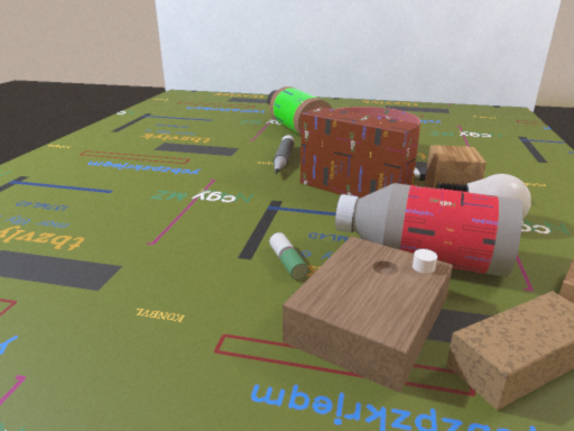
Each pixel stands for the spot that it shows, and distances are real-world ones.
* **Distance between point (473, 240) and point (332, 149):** 18.7 centimeters
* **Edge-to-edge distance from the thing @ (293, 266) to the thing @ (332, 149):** 11.8 centimeters
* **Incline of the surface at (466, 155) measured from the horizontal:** 1 degree
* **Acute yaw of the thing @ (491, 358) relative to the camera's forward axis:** 63 degrees
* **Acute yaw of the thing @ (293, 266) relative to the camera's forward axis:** 20 degrees
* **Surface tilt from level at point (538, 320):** 0 degrees
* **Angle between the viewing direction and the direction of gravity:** 63 degrees
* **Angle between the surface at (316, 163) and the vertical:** 0 degrees
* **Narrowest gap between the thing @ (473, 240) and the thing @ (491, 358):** 3.3 centimeters
